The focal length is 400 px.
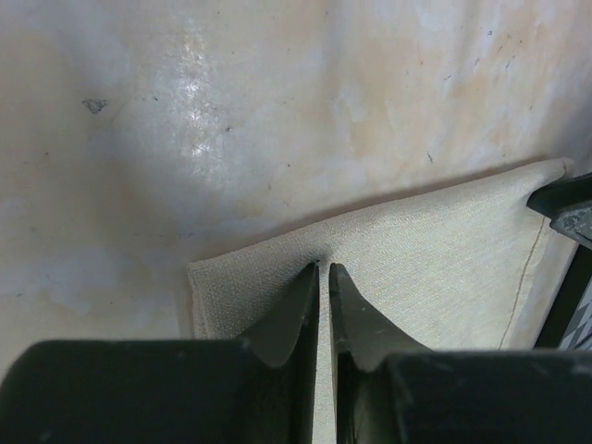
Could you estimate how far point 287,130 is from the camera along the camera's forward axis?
0.122 metres

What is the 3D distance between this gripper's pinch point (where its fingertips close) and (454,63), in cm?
9.8

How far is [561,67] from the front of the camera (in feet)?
0.682

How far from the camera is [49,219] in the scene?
95 mm

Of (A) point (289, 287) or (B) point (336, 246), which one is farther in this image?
(B) point (336, 246)

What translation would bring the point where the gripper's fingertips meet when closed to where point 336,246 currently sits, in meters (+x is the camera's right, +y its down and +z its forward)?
(0.005, -0.010, 0.004)

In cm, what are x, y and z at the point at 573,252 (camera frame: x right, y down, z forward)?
(26.6, 2.9, 36.2)

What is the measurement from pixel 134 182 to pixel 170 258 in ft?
0.083

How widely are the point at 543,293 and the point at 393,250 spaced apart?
10.37 inches

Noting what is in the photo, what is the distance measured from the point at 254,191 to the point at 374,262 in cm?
7.1

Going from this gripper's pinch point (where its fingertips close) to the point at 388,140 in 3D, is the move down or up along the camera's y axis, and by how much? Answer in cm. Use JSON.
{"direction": "up", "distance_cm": 5.1}

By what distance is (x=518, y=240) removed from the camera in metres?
0.260

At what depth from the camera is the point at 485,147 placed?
0.633 feet

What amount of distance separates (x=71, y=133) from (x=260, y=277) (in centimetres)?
7.0

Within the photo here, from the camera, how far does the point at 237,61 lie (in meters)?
0.105

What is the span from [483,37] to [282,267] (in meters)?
0.124

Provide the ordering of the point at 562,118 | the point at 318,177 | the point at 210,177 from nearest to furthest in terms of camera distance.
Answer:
the point at 210,177 → the point at 318,177 → the point at 562,118

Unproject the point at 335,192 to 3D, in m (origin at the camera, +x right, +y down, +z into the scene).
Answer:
(0.014, -0.011, 0.144)

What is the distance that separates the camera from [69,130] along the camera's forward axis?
0.090 m

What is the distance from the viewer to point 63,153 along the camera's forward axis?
91 millimetres

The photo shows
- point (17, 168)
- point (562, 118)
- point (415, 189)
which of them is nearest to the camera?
point (17, 168)

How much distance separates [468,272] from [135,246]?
0.193 m

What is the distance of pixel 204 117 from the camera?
10.6 cm

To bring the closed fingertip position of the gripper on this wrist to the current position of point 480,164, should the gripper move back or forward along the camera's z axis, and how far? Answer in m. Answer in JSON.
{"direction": "forward", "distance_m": 0.048}

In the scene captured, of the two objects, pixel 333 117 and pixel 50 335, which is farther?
pixel 333 117

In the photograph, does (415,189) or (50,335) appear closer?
(50,335)

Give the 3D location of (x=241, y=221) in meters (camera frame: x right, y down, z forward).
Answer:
(-0.017, 0.000, 0.126)
